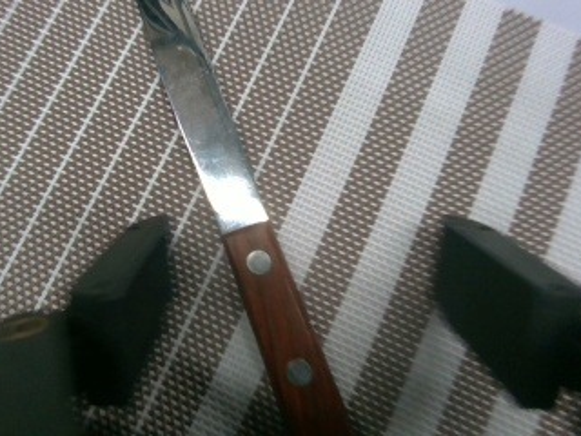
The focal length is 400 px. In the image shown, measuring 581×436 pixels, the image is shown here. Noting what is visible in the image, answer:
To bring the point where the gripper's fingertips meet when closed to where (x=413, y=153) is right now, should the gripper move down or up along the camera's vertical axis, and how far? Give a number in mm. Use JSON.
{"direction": "up", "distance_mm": 24}

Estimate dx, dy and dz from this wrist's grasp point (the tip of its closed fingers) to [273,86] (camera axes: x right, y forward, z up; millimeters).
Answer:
(-7, 1, 44)

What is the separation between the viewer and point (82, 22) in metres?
0.11

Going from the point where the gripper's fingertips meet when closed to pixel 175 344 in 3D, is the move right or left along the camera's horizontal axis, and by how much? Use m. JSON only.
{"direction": "left", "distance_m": 0.032}

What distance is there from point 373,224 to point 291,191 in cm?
2.4

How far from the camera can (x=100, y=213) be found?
0.10 m

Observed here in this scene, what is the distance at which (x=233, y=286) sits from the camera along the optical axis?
10.4 cm

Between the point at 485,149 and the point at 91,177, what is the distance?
0.362 ft

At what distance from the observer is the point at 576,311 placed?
0.206 ft

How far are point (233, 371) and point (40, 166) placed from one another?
78 millimetres

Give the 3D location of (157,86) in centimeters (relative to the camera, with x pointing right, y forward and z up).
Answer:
(-3.9, 11.2, 3.8)

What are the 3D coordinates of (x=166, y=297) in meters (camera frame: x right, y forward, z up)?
(-0.028, 0.087, -0.018)

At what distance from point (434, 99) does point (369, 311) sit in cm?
6.3

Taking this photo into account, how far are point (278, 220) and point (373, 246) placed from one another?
0.086ft

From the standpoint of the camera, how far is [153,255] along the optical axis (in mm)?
76

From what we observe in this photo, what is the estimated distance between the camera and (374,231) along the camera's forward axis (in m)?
0.11

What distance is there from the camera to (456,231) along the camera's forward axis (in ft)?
0.27

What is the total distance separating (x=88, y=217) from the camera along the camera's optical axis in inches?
4.13

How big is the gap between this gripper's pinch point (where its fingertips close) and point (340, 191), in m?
0.02

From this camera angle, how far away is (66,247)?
0.339ft

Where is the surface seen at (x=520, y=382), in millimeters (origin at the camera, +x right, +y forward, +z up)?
(38, 68, -27)

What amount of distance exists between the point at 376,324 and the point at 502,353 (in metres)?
0.04
